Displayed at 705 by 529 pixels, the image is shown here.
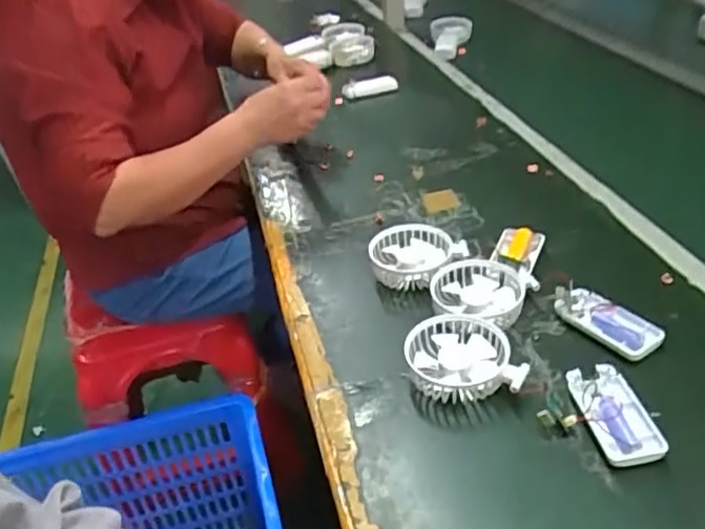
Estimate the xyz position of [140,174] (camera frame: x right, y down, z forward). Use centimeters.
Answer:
(-25.1, -10.6, 75.3)

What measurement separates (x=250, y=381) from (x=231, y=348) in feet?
0.25

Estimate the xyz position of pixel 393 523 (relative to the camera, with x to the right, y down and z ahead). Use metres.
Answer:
(0.030, 0.190, 0.450)

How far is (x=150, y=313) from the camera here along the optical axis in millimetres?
981

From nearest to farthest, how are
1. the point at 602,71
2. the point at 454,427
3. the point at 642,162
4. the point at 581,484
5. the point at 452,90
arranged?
the point at 581,484 < the point at 454,427 < the point at 452,90 < the point at 602,71 < the point at 642,162

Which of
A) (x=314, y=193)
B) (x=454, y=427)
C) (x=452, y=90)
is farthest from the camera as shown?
(x=452, y=90)

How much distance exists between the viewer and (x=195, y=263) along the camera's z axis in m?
0.93

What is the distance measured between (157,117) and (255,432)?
0.46 meters

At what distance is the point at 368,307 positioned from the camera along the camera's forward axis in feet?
2.18

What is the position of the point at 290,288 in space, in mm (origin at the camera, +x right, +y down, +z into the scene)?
(-69, 27, 701)

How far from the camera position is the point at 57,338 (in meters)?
1.86

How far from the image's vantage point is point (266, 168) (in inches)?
35.98

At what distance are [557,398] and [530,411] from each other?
0.101ft

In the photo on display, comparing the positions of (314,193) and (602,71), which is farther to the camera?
(602,71)

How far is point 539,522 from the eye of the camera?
0.44m

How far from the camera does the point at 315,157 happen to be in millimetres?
898

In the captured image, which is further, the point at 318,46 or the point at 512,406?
the point at 318,46

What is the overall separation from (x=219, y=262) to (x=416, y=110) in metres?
0.43

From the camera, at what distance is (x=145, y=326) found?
1.00 meters

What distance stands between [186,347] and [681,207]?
1069 mm

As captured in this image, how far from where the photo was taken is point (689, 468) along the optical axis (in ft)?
1.51

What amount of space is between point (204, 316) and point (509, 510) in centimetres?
66.1

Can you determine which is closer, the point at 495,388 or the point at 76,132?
the point at 495,388
